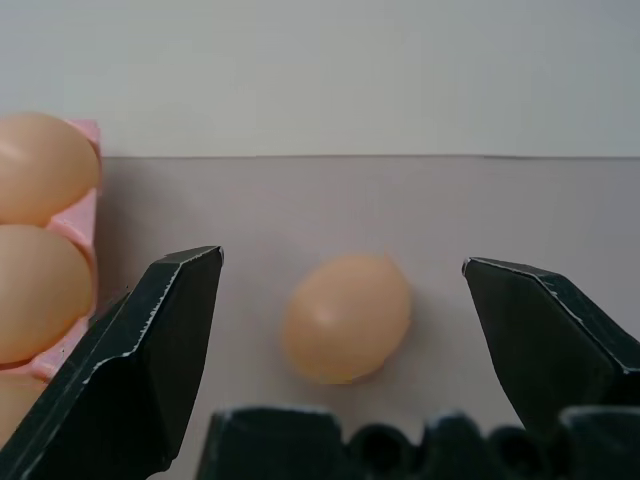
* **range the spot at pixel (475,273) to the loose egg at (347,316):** 3.8 centimeters
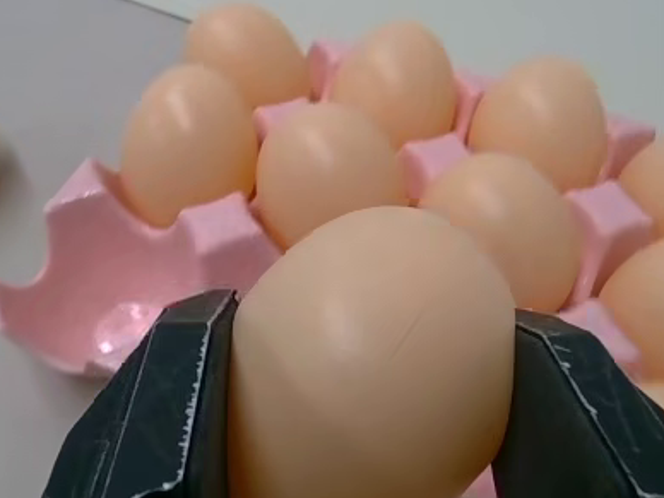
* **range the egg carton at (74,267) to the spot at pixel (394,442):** 12.9 centimeters
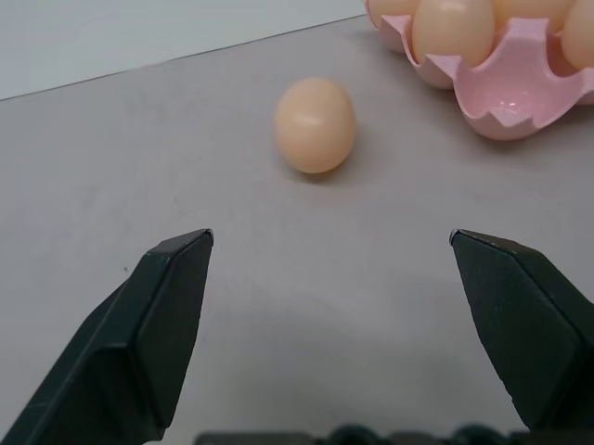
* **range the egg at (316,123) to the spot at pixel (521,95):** 10.2 centimeters
